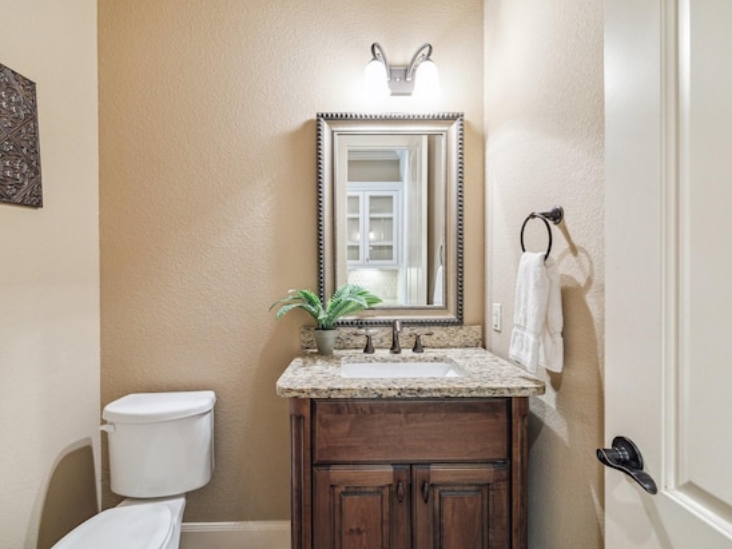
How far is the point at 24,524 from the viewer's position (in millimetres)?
1298

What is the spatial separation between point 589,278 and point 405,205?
908mm

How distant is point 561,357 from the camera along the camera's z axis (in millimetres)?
1114

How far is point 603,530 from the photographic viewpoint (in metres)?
1.00

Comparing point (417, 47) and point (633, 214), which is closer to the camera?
point (633, 214)

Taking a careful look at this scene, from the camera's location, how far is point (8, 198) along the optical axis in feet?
4.12

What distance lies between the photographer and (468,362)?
1506 mm

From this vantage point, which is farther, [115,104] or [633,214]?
[115,104]

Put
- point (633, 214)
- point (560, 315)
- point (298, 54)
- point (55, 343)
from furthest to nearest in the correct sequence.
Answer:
point (298, 54) → point (55, 343) → point (560, 315) → point (633, 214)

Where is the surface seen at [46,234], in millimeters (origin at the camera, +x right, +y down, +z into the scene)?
(-1261, -157, 1426)

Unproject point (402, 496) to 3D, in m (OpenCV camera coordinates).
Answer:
(0.11, 0.70, 1.19)

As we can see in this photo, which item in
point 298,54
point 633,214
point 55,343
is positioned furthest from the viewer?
point 298,54

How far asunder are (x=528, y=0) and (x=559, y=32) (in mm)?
306

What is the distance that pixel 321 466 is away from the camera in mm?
1188

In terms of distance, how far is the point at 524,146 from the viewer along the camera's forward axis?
4.57 ft

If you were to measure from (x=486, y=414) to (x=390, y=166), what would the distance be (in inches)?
44.9

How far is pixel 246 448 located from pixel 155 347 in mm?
631

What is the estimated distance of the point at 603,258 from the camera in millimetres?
972

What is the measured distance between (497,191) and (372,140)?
612 millimetres

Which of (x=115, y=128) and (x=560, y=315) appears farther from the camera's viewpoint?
(x=115, y=128)

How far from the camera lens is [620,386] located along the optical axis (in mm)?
694

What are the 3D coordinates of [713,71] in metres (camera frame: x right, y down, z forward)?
(0.46, -0.27, 0.53)

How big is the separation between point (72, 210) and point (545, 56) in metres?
1.91
